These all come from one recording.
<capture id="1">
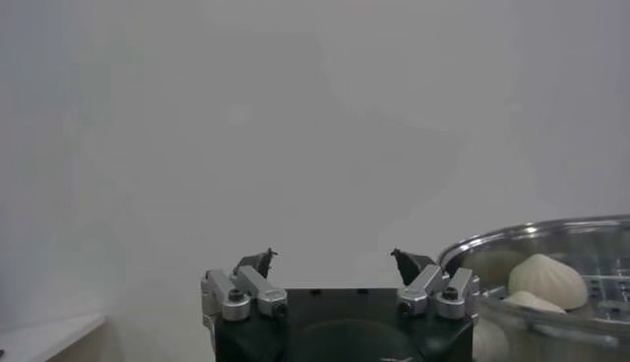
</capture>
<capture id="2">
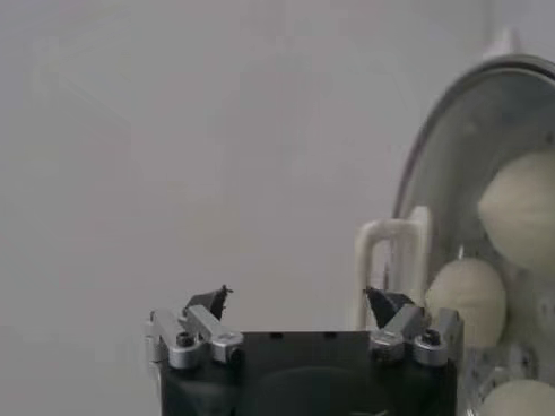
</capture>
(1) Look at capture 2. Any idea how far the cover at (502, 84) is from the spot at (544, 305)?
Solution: 15.1 centimeters
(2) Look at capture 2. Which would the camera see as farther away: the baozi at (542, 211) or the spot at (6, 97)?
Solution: The spot at (6, 97)
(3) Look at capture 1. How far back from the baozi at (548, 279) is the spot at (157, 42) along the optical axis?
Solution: 25.2 centimeters
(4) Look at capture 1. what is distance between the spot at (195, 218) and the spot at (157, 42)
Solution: 33.7 centimeters
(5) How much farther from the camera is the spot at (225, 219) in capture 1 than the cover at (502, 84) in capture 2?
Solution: 38.6 centimeters
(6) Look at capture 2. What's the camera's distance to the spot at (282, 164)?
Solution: 57.4 centimeters
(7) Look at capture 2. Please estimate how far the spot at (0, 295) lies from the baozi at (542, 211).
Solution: 65.8 centimeters
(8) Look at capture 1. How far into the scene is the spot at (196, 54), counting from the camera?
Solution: 59.9 centimeters
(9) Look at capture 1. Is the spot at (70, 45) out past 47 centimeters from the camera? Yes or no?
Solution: Yes
